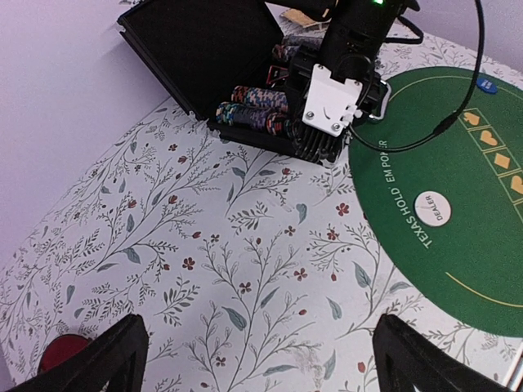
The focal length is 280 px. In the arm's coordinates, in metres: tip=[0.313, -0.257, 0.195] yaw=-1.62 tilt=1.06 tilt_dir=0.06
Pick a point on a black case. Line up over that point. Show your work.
Black case: pixel (206, 48)
Spot straight below the gripper: (297, 349)
Offset right in the picture: about -0.106 m
Offset up in the picture: about 0.414 m
Picture right, in the arm's axes = (cos(yaw), sin(yaw)) = (cos(-1.62), sin(-1.62)) = (-0.049, -0.999)
Picture up, in the arm's axes = (-sin(yaw), cos(yaw)) = (0.999, -0.049)
Move = offset right * picture right + offset up * picture up = -0.106 * (-0.049, -0.999) + 0.414 * (0.999, -0.049) = (0.419, 0.086) m
New position = tip + move = (0.313, -0.257) + (0.419, 0.086) = (0.732, -0.171) m
Distance to move = sqrt(0.419^2 + 0.086^2) = 0.428 m
Lined up before the move (within 0.02 m)? 0.428 >= 0.02, so no
